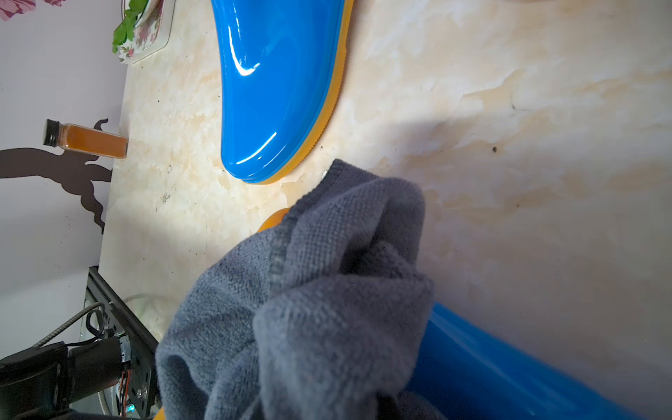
How far back from the lens is the surface at (69, 129)?
Options: 10 cm | 26 cm | 41 cm | 16 cm
41 cm
please estimate depth for the surface at (190, 220)
Options: 21 cm | 14 cm | 31 cm
31 cm
From the camera, how far is the surface at (49, 372)?
Options: 3 cm | 6 cm | 13 cm | 29 cm
29 cm
How far does the camera sit from the surface at (500, 283)?
Options: 25 cm | 12 cm
12 cm
How far into the scene is the surface at (62, 164), counting from the camera?
Options: 51 cm | 29 cm | 17 cm | 88 cm
51 cm
How much distance separates the camera from the surface at (167, 209)?
Options: 17 cm | 8 cm | 35 cm
35 cm
